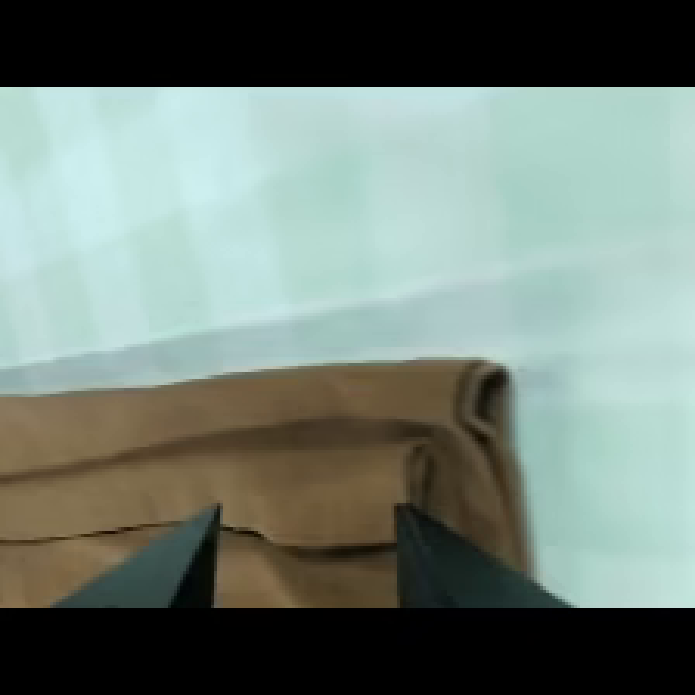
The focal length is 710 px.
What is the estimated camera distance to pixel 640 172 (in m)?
0.157

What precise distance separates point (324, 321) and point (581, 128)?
95 millimetres

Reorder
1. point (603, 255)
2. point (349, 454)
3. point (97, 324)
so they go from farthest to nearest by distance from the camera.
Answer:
point (97, 324), point (349, 454), point (603, 255)

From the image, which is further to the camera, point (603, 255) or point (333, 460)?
point (333, 460)

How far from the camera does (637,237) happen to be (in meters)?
0.161

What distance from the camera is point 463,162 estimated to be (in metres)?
0.182

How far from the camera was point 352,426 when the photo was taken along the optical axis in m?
0.225

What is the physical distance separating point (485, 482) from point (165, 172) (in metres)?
0.156

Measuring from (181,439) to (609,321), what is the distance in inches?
6.52

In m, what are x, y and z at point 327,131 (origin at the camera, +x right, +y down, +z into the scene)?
(0.007, -0.074, 0.206)

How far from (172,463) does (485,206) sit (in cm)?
16.4

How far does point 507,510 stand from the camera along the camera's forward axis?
200mm

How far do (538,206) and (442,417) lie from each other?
63 millimetres

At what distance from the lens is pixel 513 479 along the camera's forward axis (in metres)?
0.198

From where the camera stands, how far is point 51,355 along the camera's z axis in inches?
13.70

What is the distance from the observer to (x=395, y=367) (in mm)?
212

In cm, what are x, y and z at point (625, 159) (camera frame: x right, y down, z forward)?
(7.1, -5.0, 15.8)

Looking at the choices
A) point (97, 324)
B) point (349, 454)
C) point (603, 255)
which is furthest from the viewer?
point (97, 324)

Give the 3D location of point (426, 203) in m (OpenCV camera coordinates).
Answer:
(0.034, -0.050, 0.192)

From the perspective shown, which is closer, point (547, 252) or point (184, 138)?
point (547, 252)

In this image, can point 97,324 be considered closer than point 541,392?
No

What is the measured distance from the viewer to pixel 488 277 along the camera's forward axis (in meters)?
0.188

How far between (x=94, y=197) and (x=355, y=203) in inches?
5.16
